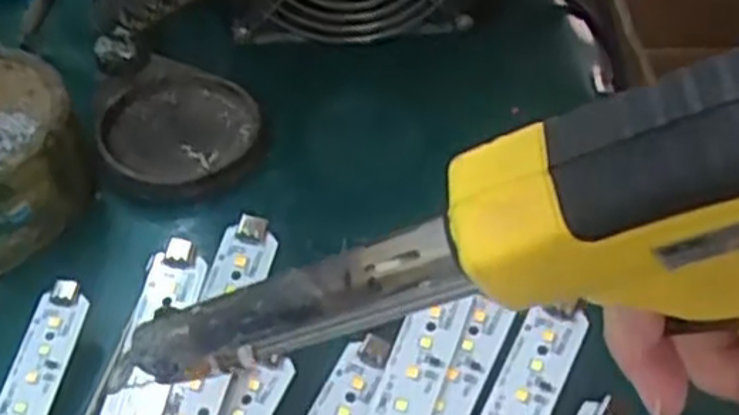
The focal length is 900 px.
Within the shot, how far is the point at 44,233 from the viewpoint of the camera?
33.6cm

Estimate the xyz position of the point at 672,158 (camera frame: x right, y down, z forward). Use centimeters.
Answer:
(5.2, -0.9, 15.5)

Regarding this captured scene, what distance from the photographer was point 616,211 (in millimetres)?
158

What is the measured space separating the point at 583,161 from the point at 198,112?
0.25 m

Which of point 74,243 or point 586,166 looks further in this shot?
point 74,243

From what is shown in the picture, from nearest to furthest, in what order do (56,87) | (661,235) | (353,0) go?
(661,235) → (56,87) → (353,0)

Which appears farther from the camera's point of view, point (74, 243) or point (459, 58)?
point (459, 58)

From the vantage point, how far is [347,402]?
0.862ft

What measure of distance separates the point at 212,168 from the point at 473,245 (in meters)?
0.21

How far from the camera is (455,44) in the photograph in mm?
418

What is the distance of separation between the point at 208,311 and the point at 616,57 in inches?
11.74

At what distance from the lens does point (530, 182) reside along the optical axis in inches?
6.54

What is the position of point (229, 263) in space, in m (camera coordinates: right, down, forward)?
(-0.043, 0.017, 0.277)

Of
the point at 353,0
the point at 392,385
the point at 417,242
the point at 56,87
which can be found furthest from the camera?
the point at 353,0

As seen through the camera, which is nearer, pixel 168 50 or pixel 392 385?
pixel 392 385

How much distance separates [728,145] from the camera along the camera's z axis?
15.1 cm

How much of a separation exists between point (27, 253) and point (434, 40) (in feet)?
0.66

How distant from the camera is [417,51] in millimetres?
419

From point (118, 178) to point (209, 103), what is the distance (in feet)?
0.19

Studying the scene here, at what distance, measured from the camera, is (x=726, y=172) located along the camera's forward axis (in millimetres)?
150

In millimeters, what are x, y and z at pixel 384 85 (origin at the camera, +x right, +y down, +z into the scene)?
(7, -58, 429)

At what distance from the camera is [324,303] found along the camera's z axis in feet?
0.64

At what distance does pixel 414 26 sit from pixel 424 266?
9.53 inches
